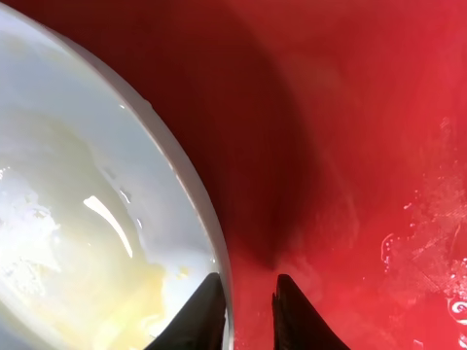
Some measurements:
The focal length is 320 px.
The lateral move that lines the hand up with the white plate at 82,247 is 0.068 m left.
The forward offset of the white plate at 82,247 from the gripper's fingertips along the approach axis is 0.032 m.
